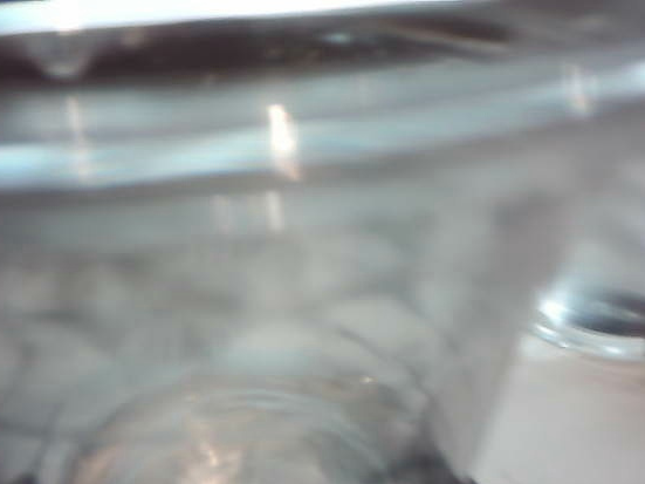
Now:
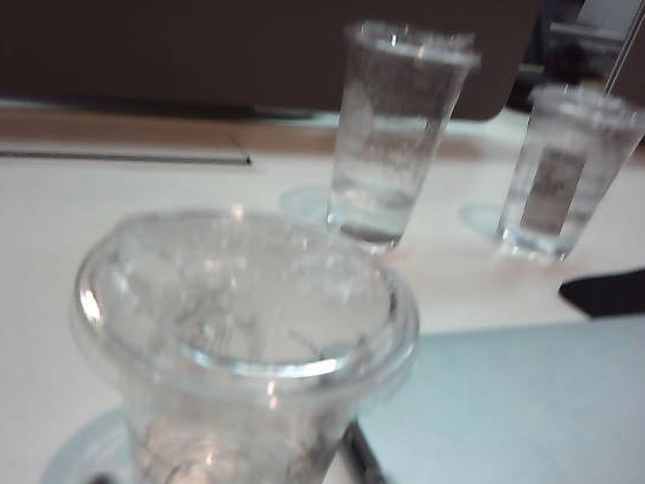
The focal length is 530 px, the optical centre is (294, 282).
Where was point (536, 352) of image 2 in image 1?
out of view
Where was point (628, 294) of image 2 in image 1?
out of view
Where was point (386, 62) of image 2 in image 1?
out of view
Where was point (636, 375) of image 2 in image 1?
out of view
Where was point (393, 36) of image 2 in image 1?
out of view
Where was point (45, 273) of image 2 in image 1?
out of view
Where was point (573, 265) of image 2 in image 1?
out of view
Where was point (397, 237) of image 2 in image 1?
out of view
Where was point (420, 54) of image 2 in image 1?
out of view
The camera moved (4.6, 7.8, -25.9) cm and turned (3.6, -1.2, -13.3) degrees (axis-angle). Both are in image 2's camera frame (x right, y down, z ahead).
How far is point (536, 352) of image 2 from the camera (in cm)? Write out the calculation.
Match in image 1: out of view, so can't triangulate
Depth by eye ~ 30.6 cm
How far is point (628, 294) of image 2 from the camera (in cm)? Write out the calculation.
Match in image 1: out of view, so can't triangulate
Depth by eye ~ 42.6 cm
